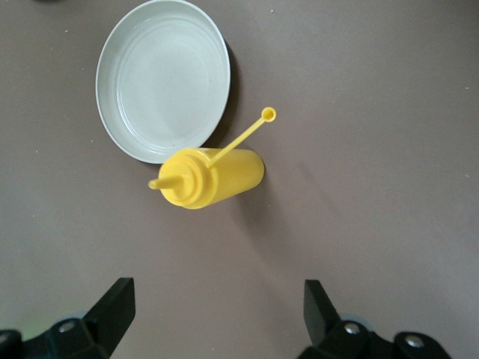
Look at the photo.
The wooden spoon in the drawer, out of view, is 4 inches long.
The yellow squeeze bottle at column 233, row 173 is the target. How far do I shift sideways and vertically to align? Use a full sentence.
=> In the plane at right angles to the fingers, the tool must move to align with the yellow squeeze bottle at column 233, row 173 by 0.005 m to the right and 0.055 m up.
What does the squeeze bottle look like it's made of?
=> Plastic
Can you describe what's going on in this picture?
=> A yellow squeeze bottle with a nozzle and an attached cap strap sits beside a round, pale plate on a plain grey-brown surface. Two black gripper fingers reach in from the bottom corners, and neither is holding anything.
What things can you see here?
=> A plate, a squeeze bottle and two gripper fingers
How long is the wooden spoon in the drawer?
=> 4 inches
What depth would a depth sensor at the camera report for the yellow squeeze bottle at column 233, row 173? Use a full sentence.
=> The yellow squeeze bottle at column 233, row 173 lies at roughly 0.254 m from the camera.
